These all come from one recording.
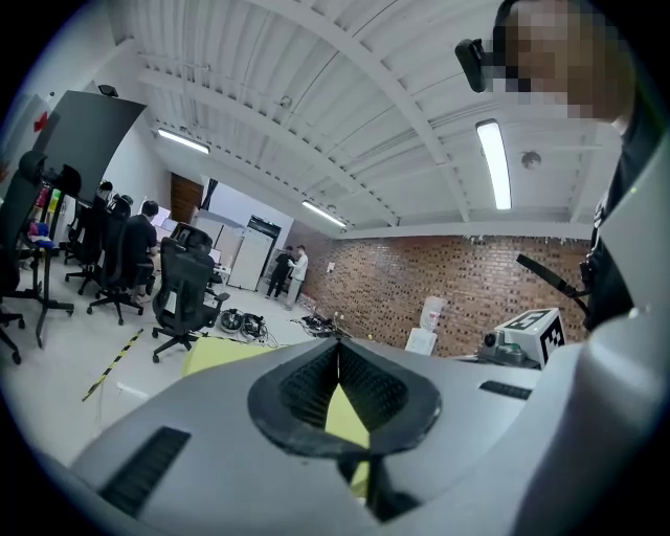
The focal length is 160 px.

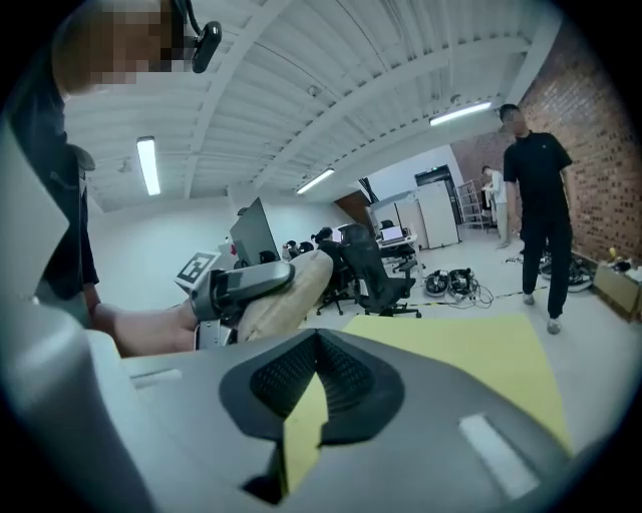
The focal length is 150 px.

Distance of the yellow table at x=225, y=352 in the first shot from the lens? about 1.6 feet
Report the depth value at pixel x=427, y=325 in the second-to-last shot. about 6.4 feet
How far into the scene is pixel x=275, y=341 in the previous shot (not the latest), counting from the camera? about 6.9 feet
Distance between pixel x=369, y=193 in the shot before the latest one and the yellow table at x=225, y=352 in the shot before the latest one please about 10.1 feet
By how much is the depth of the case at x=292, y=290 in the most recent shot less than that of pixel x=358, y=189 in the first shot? 8.3 feet
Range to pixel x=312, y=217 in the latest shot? about 15.3 feet
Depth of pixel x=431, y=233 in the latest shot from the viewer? about 12.1 feet
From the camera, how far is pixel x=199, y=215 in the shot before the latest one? about 11.5 feet
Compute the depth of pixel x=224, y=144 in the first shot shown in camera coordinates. about 7.7 feet
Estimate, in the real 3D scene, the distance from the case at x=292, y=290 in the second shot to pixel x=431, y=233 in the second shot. about 15.8 feet
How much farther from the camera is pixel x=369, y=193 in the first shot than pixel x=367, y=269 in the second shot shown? 5.1 feet
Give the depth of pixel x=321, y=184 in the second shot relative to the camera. about 14.2 feet
